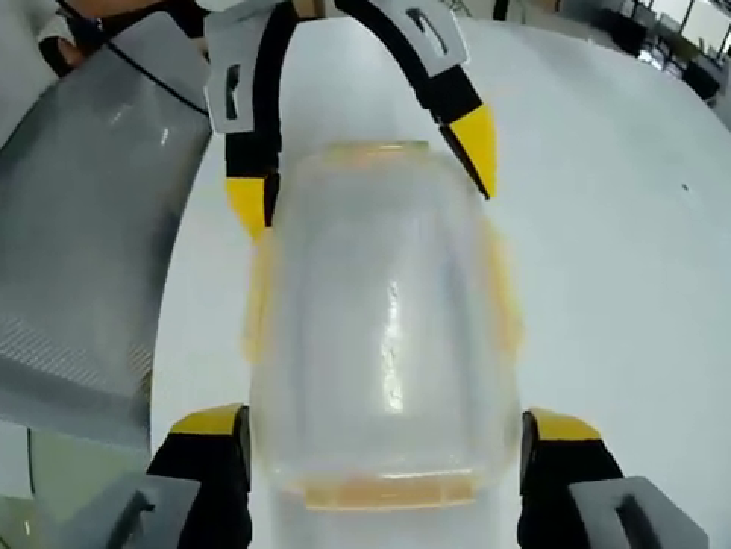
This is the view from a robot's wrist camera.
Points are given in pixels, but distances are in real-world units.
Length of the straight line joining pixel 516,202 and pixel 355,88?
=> About 22.6 cm, straight-line.
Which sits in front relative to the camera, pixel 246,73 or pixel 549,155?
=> Pixel 246,73, I think.
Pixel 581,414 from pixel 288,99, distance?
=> Around 41.4 cm, point to point.
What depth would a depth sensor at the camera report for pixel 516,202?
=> The camera is 24.0 cm from pixel 516,202.
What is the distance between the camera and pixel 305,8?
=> Close to 128.2 cm.
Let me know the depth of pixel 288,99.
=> 33.1 cm.
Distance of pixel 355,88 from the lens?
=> About 33.0 cm from the camera.
